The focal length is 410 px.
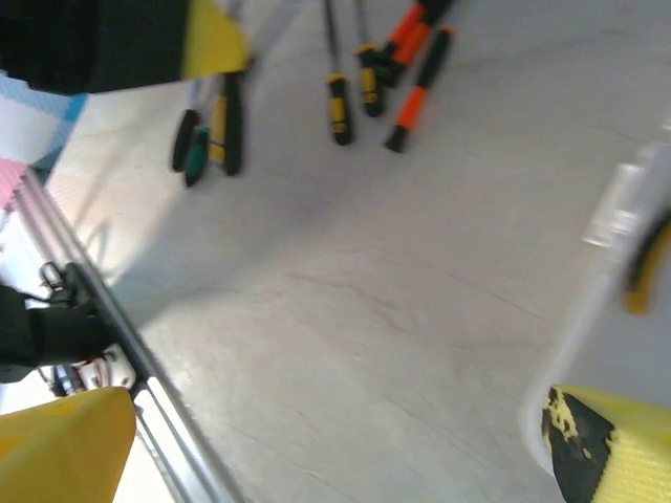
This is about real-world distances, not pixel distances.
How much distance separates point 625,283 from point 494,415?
0.360 ft

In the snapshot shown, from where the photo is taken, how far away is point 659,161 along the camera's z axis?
9.02 inches

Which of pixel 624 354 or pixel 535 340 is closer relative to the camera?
pixel 624 354

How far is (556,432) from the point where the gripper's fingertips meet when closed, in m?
0.048

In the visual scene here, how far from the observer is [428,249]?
29.3cm

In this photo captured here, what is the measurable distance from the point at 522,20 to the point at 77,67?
27.3cm

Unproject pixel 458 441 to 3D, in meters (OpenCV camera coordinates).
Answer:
(0.084, 0.123, 0.267)

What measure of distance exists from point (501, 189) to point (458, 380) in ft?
0.428

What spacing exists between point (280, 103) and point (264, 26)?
0.089m

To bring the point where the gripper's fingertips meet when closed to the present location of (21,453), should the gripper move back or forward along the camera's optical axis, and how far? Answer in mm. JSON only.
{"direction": "back", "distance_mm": 29}

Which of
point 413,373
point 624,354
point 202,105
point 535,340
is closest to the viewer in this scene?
point 624,354

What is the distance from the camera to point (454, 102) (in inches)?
11.65

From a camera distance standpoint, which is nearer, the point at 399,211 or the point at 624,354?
the point at 624,354

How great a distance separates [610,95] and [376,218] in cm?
16.6

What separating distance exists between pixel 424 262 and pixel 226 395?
0.215 m

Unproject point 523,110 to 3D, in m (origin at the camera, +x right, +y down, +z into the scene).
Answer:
(0.128, -0.095, 0.271)

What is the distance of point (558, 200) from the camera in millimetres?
255

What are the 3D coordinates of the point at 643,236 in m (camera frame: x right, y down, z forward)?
(0.172, -0.009, 0.224)

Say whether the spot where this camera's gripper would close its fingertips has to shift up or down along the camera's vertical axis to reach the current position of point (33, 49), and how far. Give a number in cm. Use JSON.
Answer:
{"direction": "up", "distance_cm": 10.7}

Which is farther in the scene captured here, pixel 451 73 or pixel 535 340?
pixel 451 73

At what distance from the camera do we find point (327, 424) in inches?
12.47

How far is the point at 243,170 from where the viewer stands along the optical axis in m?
0.392

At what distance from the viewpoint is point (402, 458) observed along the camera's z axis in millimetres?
285

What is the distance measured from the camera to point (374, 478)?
0.960 ft

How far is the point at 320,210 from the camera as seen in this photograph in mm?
343

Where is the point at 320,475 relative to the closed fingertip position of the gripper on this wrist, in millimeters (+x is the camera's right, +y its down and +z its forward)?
(-9, 136, 222)

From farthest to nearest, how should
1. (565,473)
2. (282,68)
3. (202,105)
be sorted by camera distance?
(202,105) > (282,68) > (565,473)
